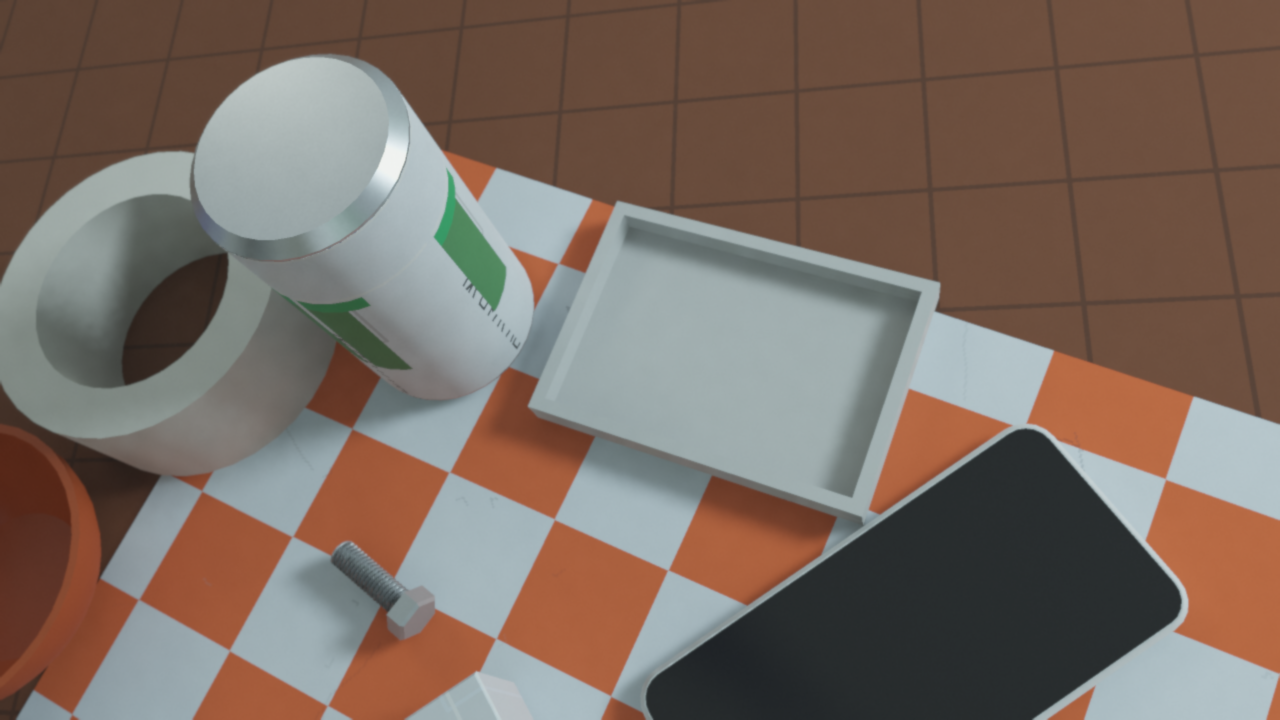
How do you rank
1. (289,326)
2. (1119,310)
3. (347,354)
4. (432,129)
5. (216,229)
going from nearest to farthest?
(216,229) → (1119,310) → (289,326) → (347,354) → (432,129)

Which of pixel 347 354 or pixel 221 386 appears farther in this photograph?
pixel 347 354

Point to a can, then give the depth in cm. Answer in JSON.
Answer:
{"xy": [362, 225], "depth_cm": 29.0}

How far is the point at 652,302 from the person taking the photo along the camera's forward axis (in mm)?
391

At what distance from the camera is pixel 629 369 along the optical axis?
1.259 feet

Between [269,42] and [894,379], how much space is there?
31.5cm

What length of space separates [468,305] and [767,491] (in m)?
0.114

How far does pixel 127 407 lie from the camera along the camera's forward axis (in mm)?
369

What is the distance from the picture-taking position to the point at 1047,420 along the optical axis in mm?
350

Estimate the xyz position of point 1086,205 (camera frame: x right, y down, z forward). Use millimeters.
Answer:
(153, -53, 374)

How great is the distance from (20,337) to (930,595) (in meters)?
0.325

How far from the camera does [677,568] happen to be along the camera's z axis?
0.358 metres

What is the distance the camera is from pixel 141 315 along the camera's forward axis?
1.452ft

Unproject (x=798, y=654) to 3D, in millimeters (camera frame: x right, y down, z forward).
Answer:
(48, 90, 332)

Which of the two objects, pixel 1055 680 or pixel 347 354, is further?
pixel 347 354

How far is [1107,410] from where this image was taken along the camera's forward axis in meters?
0.347

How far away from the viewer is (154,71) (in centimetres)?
49.1

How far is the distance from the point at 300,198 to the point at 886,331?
19.3 cm
